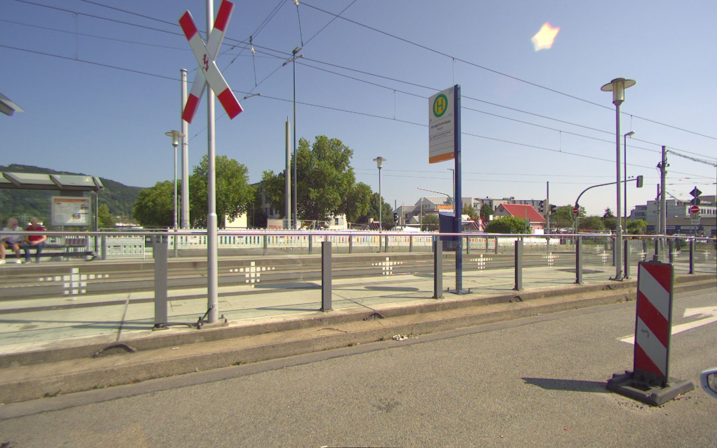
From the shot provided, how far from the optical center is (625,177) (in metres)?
34.6

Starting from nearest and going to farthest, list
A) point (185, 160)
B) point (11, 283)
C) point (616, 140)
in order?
point (11, 283), point (616, 140), point (185, 160)

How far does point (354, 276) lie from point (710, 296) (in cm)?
791

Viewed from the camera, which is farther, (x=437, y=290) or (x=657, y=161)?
(x=657, y=161)

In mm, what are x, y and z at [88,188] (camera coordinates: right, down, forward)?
(-9064, -1226, 12217)

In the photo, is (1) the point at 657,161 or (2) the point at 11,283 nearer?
(2) the point at 11,283

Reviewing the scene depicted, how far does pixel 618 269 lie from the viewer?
10223 mm

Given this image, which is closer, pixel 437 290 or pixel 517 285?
pixel 437 290

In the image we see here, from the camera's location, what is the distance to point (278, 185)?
6713 centimetres

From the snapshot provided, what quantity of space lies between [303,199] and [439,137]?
6079 cm

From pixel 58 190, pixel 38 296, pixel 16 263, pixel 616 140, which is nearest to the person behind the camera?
pixel 38 296

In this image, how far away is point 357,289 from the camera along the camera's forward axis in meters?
6.42

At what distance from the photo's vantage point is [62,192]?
1193 cm

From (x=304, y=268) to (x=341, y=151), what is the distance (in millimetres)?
61080

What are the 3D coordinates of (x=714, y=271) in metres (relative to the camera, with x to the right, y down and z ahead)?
(10.66, 1.29, 11.11)

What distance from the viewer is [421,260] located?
14299 mm

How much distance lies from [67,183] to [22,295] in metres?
7.01

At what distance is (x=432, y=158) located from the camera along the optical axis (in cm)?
703

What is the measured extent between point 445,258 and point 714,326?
9846 mm

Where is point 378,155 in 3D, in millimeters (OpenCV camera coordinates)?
(850, -3361, 17989)

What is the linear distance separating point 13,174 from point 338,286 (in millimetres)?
10917

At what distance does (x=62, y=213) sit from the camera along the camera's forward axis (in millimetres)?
11942

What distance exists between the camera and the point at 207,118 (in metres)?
4.17
